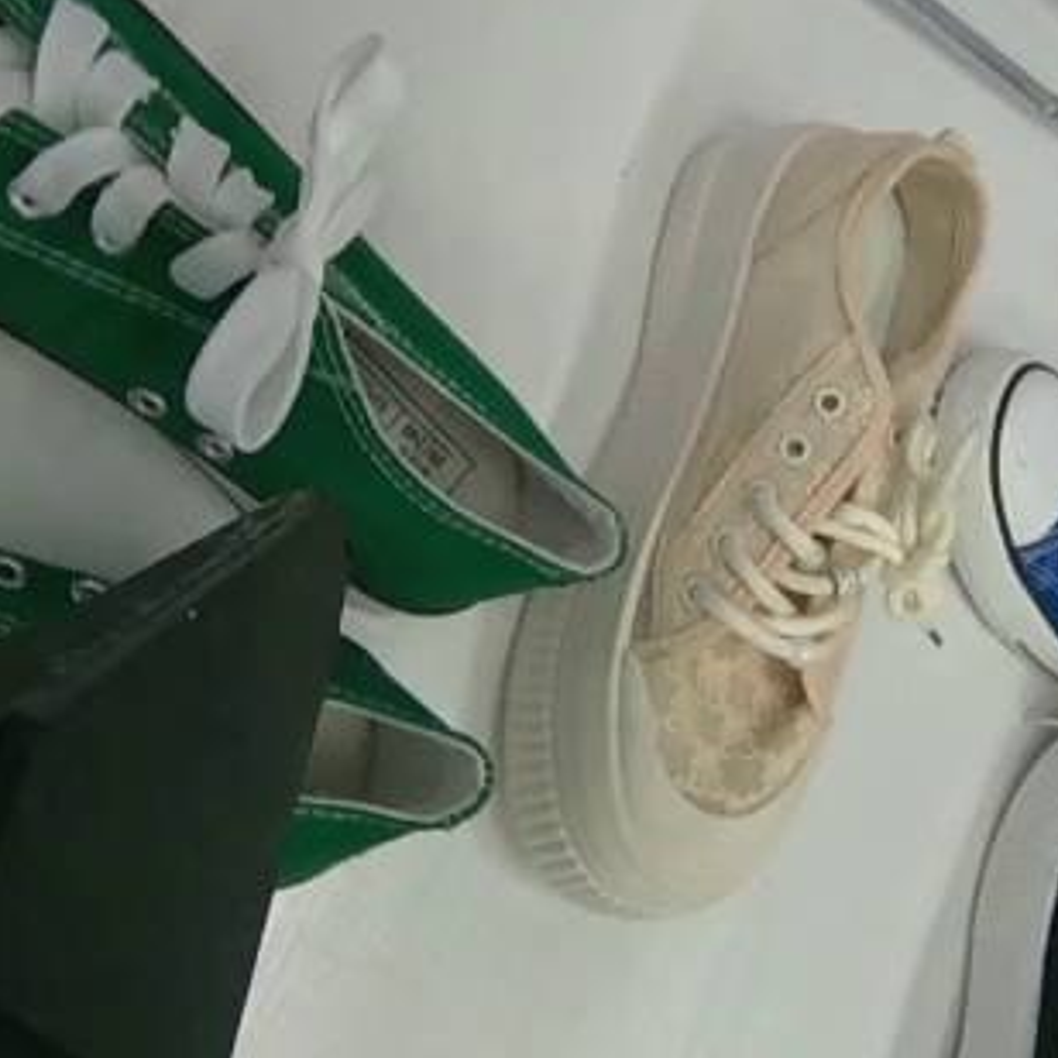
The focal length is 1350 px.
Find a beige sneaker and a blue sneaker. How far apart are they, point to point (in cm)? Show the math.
Beige sneaker: pixel (778, 482), depth ≈ 37.0 cm
Blue sneaker: pixel (1052, 468), depth ≈ 49.1 cm
Offset across the image ≈ 10.6 cm
Depth offset = 49.1 - 37.0 = 12.1 cm
Straight-line distance = √(offset across the image² + depth offset²) = √(10.6² + 12.1²) = 16.1 cm
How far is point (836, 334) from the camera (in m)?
0.38
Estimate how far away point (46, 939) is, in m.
0.09
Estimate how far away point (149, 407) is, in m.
0.29
